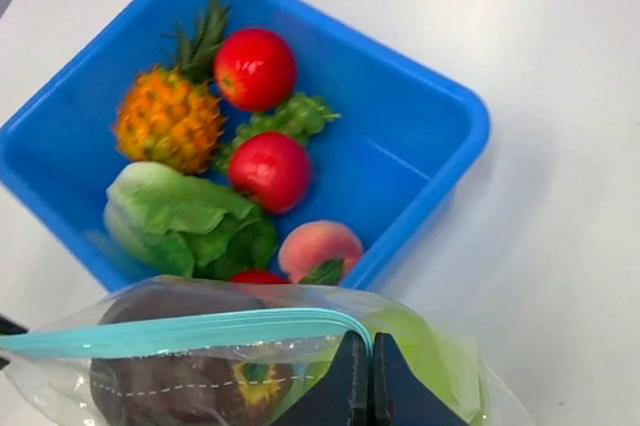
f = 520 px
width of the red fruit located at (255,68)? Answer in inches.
3.2
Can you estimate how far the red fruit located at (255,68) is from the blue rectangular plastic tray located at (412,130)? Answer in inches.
6.6
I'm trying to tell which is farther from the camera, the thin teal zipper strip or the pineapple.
pineapple
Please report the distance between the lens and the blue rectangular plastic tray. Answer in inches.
19.4
